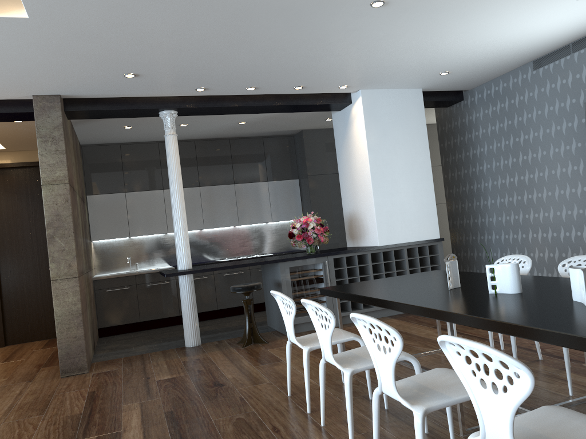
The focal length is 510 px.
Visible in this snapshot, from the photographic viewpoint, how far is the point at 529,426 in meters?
1.83

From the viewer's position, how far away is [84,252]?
662 cm

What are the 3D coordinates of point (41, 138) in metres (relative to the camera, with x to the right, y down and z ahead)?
(-2.67, -0.86, 5.38)

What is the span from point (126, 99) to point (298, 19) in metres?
2.65

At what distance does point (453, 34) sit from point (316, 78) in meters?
1.61

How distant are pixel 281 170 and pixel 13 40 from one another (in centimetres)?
544

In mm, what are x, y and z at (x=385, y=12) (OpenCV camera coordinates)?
(787, -1750, 4294)

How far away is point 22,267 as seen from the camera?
7.94 metres

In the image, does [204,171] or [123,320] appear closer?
[123,320]

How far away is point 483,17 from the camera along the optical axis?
4.64 m

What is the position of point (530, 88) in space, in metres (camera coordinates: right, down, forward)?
(2.94, -1.62, 6.29)

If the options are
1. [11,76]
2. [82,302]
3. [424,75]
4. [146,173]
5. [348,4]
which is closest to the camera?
[348,4]

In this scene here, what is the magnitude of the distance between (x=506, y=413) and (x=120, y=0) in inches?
137

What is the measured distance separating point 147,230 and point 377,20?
5.28 metres

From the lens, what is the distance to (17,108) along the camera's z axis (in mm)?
5590

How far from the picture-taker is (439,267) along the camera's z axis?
6925mm

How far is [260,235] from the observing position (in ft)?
30.3

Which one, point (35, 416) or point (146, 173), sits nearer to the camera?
point (35, 416)

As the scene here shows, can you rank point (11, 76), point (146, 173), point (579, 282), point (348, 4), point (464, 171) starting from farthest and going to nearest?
point (146, 173) → point (464, 171) → point (11, 76) → point (348, 4) → point (579, 282)

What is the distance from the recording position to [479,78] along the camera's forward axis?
672 centimetres

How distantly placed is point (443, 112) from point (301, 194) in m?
2.79

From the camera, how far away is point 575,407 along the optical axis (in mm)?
3039
